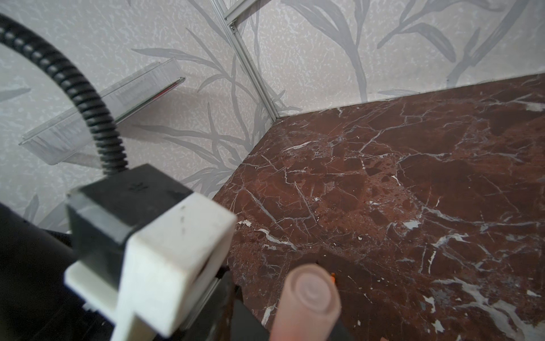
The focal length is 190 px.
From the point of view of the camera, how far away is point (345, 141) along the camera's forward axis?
51.1cm

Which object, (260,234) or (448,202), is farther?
(260,234)

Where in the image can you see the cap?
(307, 297)

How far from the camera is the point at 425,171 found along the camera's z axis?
34.6 centimetres

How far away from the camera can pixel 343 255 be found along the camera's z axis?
31.6 centimetres

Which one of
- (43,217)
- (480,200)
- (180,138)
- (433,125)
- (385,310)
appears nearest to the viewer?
(385,310)

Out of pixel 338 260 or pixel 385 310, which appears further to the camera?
pixel 338 260

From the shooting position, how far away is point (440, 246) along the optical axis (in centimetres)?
26.1

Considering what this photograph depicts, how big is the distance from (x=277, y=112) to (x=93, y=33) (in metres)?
0.639

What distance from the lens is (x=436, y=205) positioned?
0.978 ft

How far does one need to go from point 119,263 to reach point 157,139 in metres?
0.625

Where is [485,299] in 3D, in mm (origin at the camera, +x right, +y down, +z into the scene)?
(243, 131, 211)

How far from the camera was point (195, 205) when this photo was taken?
69mm

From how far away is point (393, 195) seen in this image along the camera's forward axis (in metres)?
0.343

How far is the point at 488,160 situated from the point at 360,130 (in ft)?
0.818

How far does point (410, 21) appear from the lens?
0.448m

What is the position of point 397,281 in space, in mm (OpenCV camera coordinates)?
(179, 138, 259)

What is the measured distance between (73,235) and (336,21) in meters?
0.671
